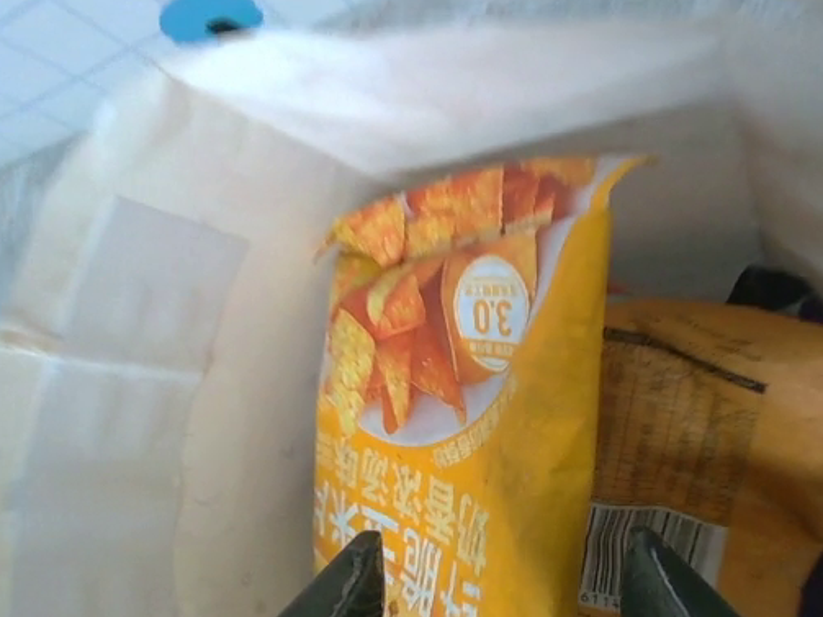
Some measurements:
**Question:** Relative to my fingertips, how far to the side is the orange packet @ (454, 429)? A rough figure will do.
**Answer:** Left: 0.01 m

**Question:** How much does the wrist need to advance for the fingertips to be even with the orange packet @ (454, 429)? A rough figure will do.
**Answer:** 0.04 m

